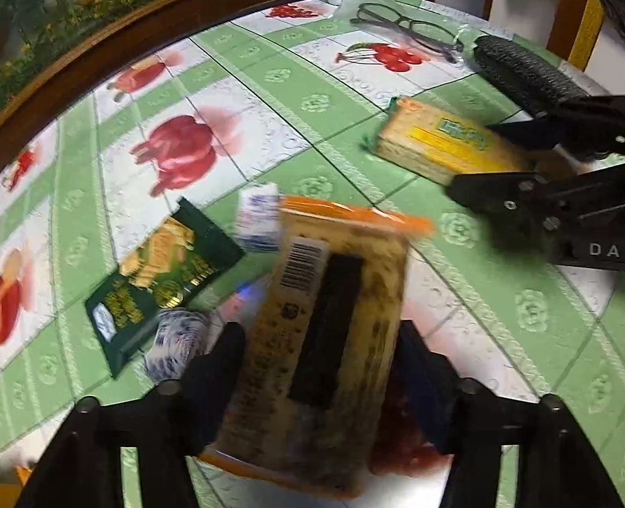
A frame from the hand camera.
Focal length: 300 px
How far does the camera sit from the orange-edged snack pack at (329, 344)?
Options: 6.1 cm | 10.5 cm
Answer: 10.5 cm
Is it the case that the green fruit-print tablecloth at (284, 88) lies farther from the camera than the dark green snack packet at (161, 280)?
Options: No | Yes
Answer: Yes
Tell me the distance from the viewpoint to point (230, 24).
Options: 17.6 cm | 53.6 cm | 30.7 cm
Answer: 30.7 cm
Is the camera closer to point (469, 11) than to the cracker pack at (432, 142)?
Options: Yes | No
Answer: No
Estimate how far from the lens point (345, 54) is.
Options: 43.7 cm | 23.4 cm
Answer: 23.4 cm
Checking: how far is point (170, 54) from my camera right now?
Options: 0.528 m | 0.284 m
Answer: 0.284 m
